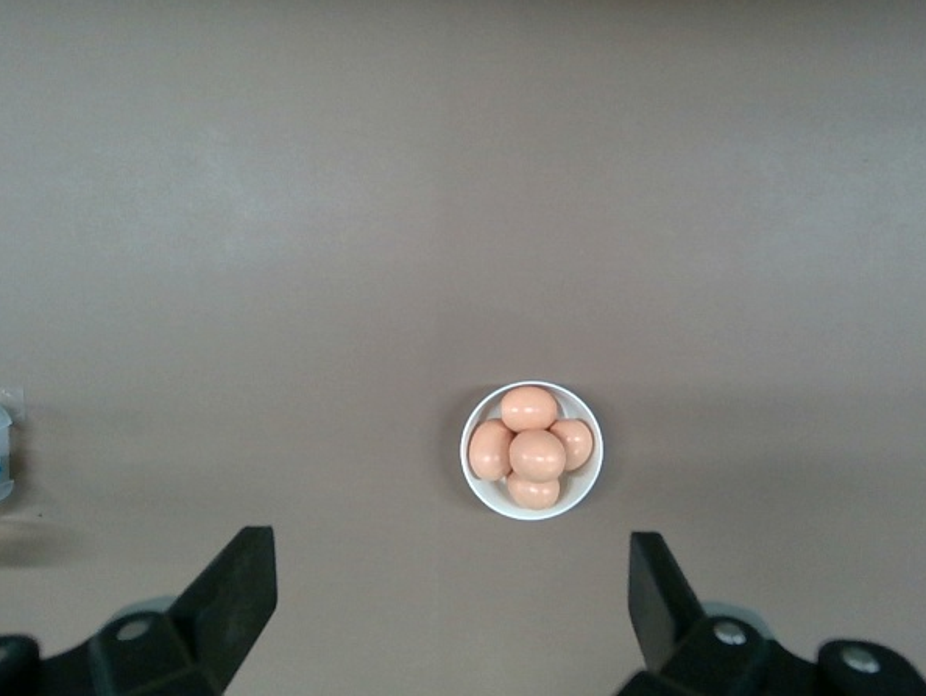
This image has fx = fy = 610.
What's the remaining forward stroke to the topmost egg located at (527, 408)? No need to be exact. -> 333 millimeters
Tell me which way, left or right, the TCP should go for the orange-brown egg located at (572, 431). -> Right
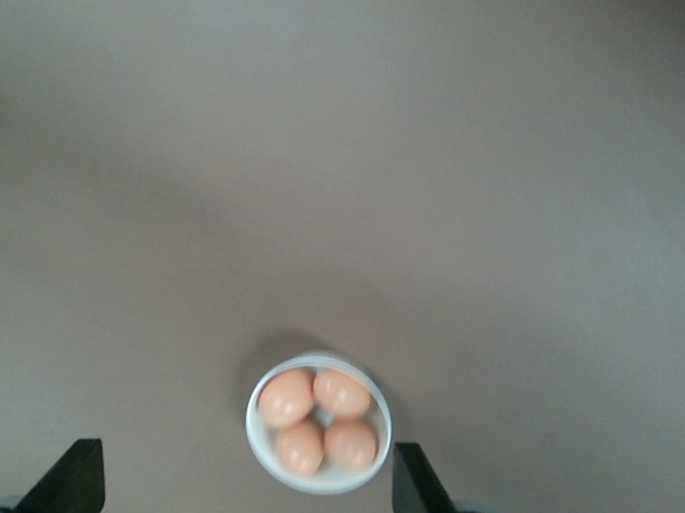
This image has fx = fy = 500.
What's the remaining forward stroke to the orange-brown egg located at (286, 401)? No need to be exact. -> 230 millimeters
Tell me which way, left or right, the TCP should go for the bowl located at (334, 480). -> Right
